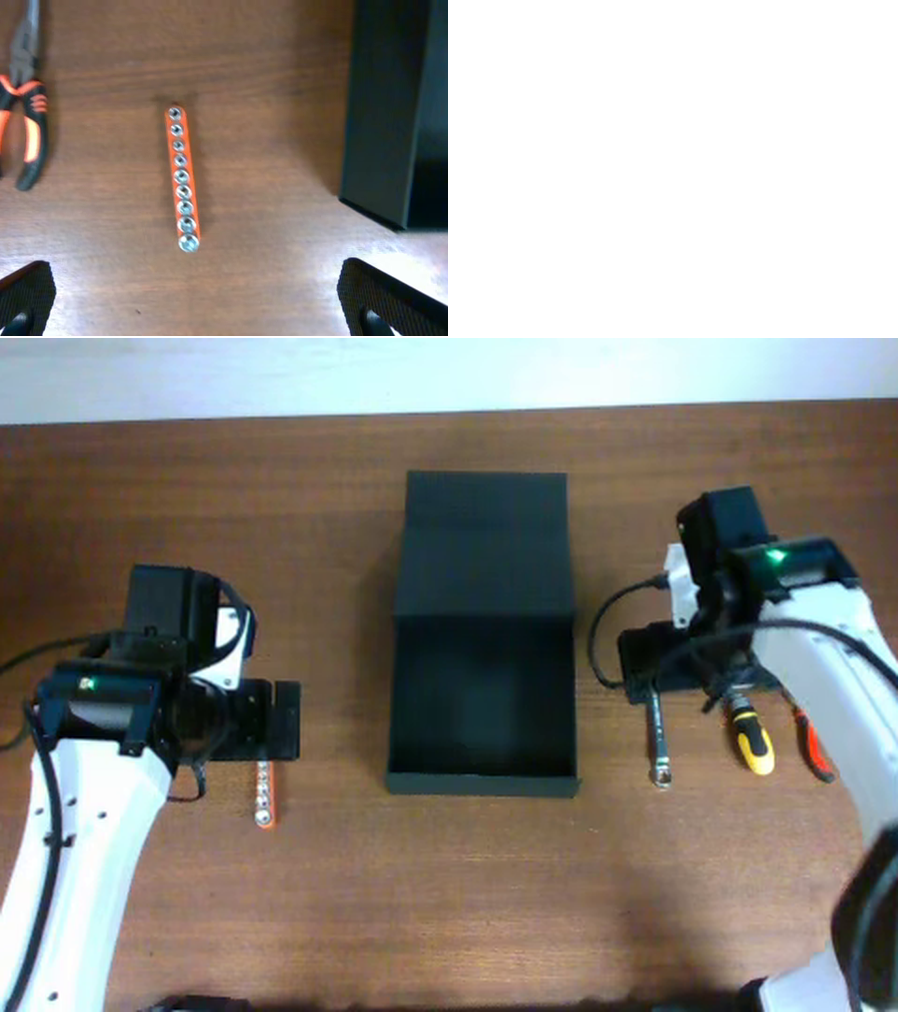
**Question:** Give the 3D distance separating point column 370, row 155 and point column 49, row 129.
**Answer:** 25.9 centimeters

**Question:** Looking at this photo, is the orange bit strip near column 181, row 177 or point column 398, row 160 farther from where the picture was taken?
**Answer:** the orange bit strip near column 181, row 177

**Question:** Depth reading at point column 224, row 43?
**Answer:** 24.9 centimeters

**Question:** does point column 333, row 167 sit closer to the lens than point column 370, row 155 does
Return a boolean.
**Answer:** false

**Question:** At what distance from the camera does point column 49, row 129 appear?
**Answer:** 24.7 centimeters

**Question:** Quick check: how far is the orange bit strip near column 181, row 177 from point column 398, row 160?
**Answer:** 15.4 centimeters

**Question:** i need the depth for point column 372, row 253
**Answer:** 28.8 centimeters

